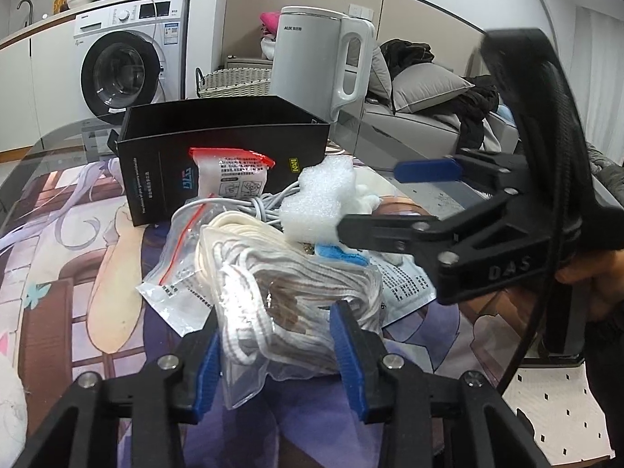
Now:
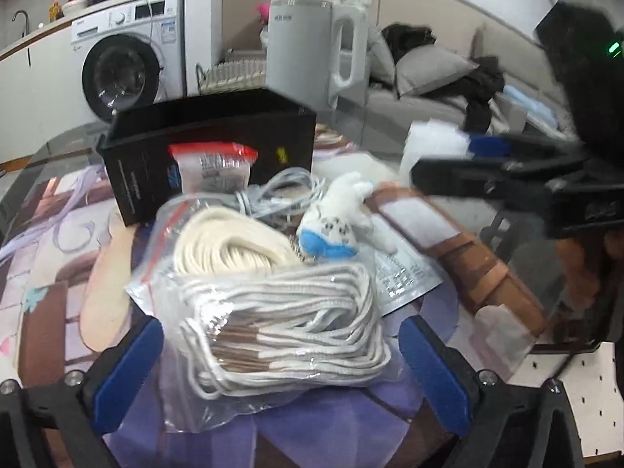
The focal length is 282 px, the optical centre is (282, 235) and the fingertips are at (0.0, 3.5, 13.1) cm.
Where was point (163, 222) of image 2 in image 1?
[180, 223]
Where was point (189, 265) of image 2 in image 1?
[213, 264]
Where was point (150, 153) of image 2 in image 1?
[166, 153]
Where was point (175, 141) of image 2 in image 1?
[193, 142]
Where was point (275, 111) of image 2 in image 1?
[290, 120]
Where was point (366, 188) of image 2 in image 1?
[373, 201]
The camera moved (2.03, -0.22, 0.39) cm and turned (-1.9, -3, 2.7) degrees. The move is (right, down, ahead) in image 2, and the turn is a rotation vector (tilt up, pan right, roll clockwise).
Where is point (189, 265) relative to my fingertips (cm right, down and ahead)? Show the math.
In image 1: (213, 264)
Lens distortion: small
With the camera's turn undone = (213, 264) rotated by (1.9, 3, -2.7) degrees = (230, 257)
Disparity in x = 230 − 189 = 41 px
Pixels from centre = 230 − 282 = -52 px
Depth = (focal length × move right − pixels from centre × move ahead) / disparity = (282 × 2.03 − (-52) × 0.39) / 41 = (572.46 − (-20.28)) / 41 = 592.74 / 41 = 14.5 cm
Right of the camera ≈ -4.9 cm
Down from the camera ≈ 1.6 cm
Offset = (right, down, depth) − fingertips = (-4.9, 1.6, 14.5) − (0.0, 3.5, 13.1) = (-4.9, -1.9, 1.4) cm
If I closed now, would that point be between the fingertips? no
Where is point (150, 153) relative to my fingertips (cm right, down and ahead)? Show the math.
In image 1: (166, 153)
Lens distortion: too large to triangulate
Depth ≈ 18.5 cm
Right of the camera ≈ -9.7 cm
Down from the camera ≈ -6.1 cm
Offset = (right, down, depth) − fingertips = (-9.7, -6.1, 18.5) − (0.0, 3.5, 13.1) = (-9.7, -9.6, 5.4) cm
If I closed now, would that point be between the fingertips? no
